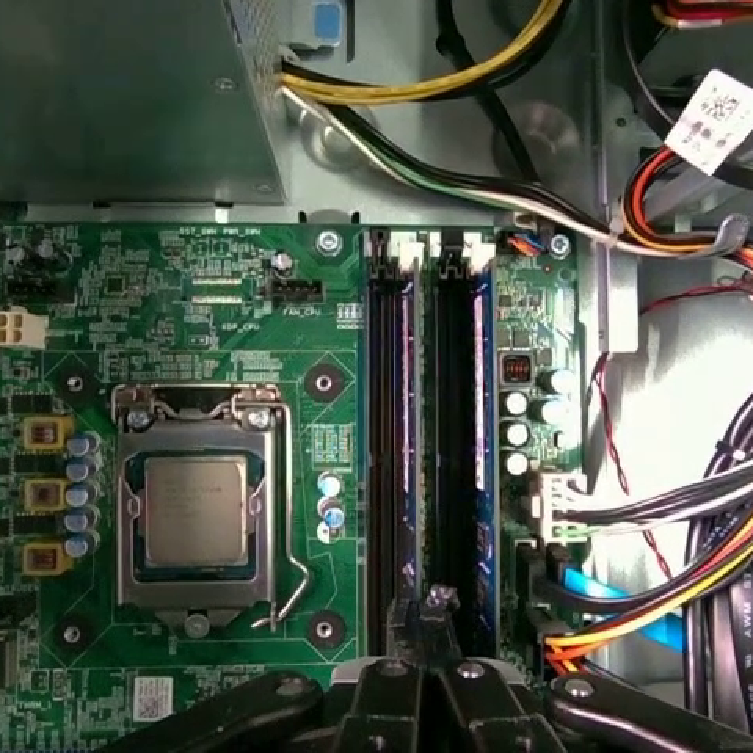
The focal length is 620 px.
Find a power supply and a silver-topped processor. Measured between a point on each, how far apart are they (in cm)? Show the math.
Power supply: pixel (69, 94), depth ≈ 13.0 cm
Silver-topped processor: pixel (195, 510), depth ≈ 18.2 cm
Difference in the image plane ≈ 9.9 cm
Depth difference = 18.2 - 13.0 = 5.2 cm
Distance = √(difference in the image plane² + depth difference²) = √(9.9² + 5.2²) = 11.2 cm
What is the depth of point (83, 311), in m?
0.189
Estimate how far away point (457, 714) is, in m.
0.091
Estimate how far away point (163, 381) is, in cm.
18.7
